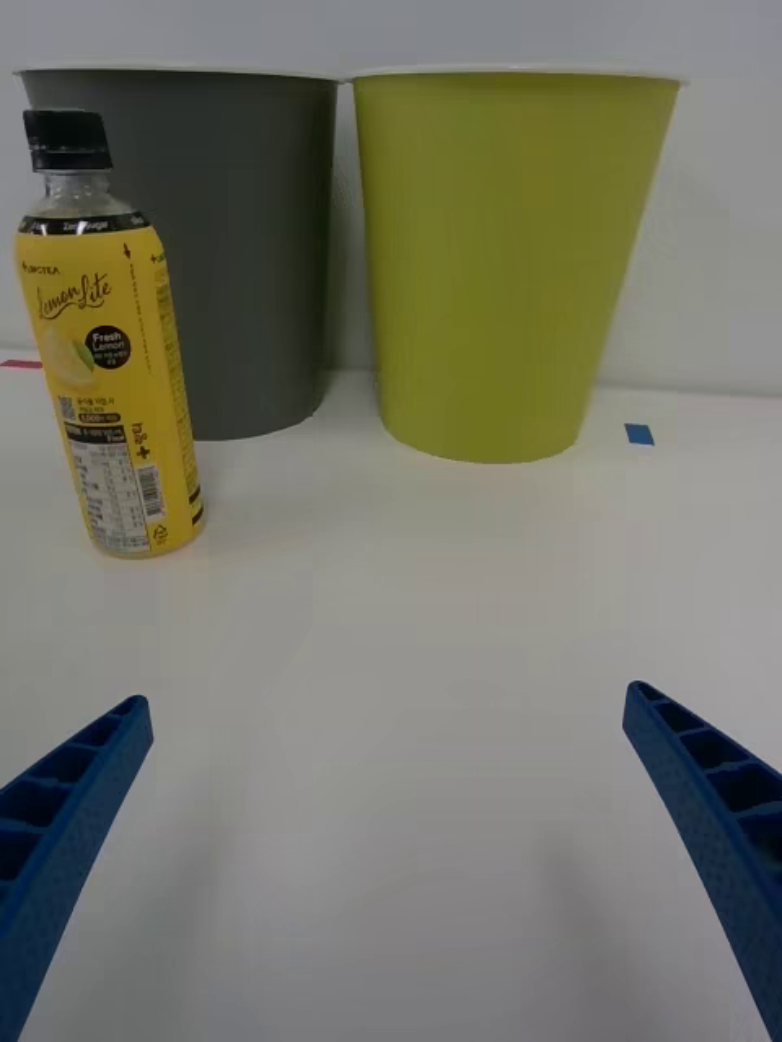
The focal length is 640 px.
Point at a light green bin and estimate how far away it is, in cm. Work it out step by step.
Location: (502, 261)
Edges: (515, 74), (515, 461)
Apparent size = 461 - 74 = 387 px
Physical size: about 22.7 cm
Depth = focal length * physical size / apparent size = 640 * 22.7 / 387 = 37.5 cm
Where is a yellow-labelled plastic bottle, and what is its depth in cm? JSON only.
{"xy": [109, 352], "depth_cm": 28.4}
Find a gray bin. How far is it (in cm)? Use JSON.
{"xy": [228, 246], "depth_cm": 39.5}
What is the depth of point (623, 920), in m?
0.195
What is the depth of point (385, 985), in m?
0.179
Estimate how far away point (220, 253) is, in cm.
39.6
